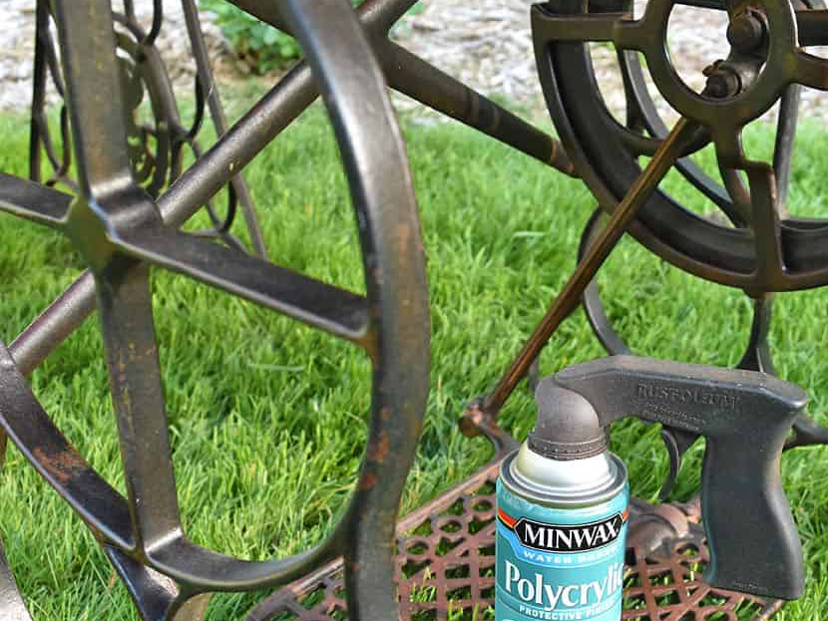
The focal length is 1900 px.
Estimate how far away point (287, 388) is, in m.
1.37
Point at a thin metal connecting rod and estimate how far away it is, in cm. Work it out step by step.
Position in the image: (584, 274)
Edge pixels: (468, 435), (689, 125)
Size in the image = sqrt((689 - 468)**2 + (435 - 125)**2) = 381 px
Physical size ~ 21.9 cm
Depth = focal length * physical size / size in the image = 1900 * 21.9 / 381 = 109.2 cm
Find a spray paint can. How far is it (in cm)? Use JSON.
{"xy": [559, 598], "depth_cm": 97.1}
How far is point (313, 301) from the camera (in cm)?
70.7
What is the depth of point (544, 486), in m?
0.95
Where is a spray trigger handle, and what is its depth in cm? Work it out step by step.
Position in the image: (729, 452)
Edge pixels: (584, 363), (801, 555)
Size in the image = sqrt((801 - 584)**2 + (555 - 363)**2) = 290 px
Physical size ~ 14.8 cm
Depth = focal length * physical size / size in the image = 1900 * 14.8 / 290 = 97.0 cm
